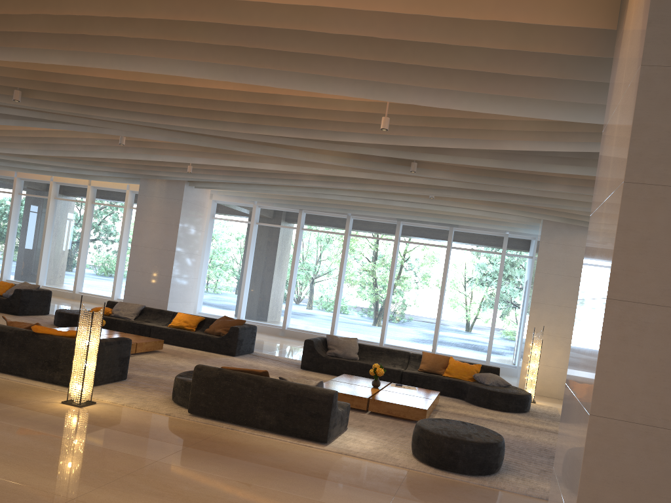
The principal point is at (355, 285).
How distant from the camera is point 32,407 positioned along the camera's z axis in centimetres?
604

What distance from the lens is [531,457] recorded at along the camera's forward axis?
6857mm

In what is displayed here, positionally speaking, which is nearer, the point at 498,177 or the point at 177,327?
the point at 498,177

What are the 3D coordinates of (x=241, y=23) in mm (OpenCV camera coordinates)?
(-949, -2171, 4829)

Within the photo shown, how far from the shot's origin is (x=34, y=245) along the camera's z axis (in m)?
18.3

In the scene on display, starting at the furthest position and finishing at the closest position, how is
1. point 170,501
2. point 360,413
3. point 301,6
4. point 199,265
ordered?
point 199,265 → point 360,413 → point 301,6 → point 170,501

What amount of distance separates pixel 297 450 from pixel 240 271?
1122 cm

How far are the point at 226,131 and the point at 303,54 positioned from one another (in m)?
3.07

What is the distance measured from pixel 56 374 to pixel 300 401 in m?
3.12

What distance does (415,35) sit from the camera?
15.3ft

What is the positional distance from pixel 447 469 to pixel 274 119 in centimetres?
467

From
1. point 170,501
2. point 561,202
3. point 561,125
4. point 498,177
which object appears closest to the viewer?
point 170,501

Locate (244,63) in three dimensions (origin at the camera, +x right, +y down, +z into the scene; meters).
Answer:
(-1.02, -2.03, 5.32)

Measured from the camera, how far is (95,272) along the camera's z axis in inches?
699

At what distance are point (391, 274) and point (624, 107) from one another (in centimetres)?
1187

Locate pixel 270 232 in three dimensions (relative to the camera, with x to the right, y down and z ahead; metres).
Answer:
(-2.40, -1.49, 16.35)

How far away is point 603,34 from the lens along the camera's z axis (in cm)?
446

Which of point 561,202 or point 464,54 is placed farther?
point 561,202

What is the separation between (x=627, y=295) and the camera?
306 centimetres

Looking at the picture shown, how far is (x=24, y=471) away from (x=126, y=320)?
7751 millimetres

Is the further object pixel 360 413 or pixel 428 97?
pixel 360 413

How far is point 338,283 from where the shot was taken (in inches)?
614

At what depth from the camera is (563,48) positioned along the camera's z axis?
14.8 feet
